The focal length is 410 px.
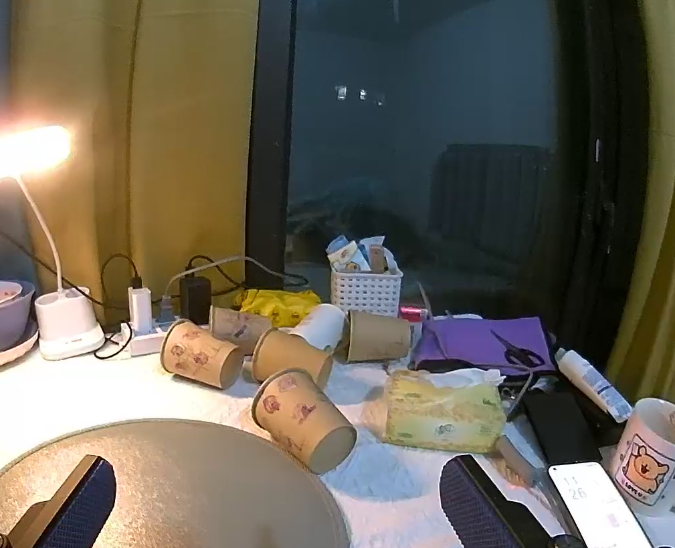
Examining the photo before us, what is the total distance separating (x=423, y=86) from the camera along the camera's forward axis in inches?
30.19

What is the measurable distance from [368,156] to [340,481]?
0.598m

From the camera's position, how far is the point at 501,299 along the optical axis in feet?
3.185

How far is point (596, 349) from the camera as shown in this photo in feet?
2.985

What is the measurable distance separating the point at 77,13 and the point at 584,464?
0.832 m

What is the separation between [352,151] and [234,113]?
0.833 feet

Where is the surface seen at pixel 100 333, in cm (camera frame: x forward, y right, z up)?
(53.6, -35.2, -8.0)

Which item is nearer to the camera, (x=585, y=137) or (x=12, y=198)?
(x=12, y=198)

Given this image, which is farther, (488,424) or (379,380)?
(379,380)

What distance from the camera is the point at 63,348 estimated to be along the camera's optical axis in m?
0.481

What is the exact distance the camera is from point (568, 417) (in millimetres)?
392

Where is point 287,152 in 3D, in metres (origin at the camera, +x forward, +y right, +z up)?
(0.671, -0.078, 0.207)

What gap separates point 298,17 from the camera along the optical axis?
0.644 meters

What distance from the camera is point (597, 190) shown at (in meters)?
0.881

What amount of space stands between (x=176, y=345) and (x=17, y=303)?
25.6 cm

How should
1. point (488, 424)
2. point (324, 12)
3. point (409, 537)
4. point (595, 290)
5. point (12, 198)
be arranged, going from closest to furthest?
point (409, 537)
point (488, 424)
point (12, 198)
point (324, 12)
point (595, 290)

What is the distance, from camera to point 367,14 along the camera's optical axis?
0.689 m

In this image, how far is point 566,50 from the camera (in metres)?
0.860

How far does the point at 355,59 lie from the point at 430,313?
1.585 feet

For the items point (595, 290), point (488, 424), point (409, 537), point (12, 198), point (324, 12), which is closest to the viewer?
point (409, 537)

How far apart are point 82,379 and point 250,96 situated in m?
0.463

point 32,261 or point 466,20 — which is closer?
point 32,261

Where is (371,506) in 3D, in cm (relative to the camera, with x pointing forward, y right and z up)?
(29.5, 3.3, -18.6)
